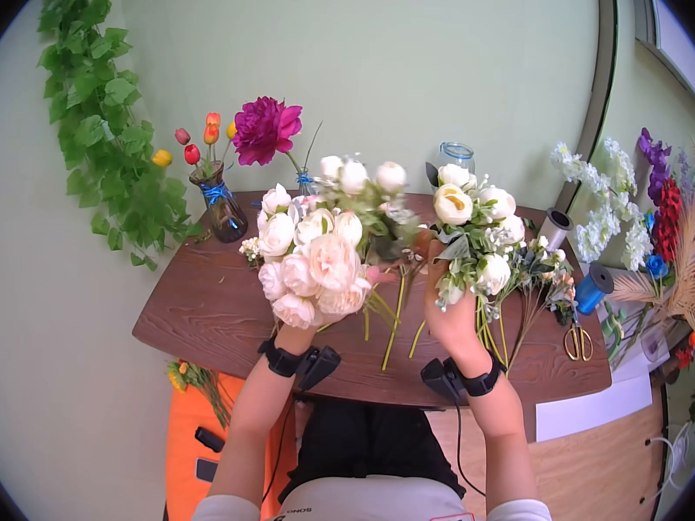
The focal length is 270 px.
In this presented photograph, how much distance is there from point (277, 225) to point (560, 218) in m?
0.720

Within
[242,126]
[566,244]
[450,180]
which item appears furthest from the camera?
[566,244]

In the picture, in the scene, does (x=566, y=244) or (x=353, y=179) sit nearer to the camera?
(x=353, y=179)

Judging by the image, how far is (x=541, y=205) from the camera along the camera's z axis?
27.33 inches

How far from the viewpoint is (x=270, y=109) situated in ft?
1.388

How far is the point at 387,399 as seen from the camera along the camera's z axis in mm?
406

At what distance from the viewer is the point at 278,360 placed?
0.296m

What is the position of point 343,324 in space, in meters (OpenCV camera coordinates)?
(-0.008, 0.122, 0.499)

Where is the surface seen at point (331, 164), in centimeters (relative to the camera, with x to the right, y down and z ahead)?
(-1.5, -8.7, 23.0)

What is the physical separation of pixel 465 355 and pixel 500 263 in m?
0.120

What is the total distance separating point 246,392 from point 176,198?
0.713 meters

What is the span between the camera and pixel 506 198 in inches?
6.39

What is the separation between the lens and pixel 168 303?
0.569 m

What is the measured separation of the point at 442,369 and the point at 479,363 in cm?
5.7

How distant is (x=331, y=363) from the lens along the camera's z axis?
1.049ft

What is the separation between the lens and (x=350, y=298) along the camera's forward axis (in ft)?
0.619

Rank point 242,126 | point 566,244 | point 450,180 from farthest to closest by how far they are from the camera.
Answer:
point 566,244, point 242,126, point 450,180

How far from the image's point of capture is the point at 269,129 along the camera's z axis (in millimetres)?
431

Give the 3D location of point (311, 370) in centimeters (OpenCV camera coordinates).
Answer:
(-4.6, 14.1, 32.0)

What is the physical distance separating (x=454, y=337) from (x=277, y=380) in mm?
216

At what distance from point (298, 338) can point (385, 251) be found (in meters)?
0.139
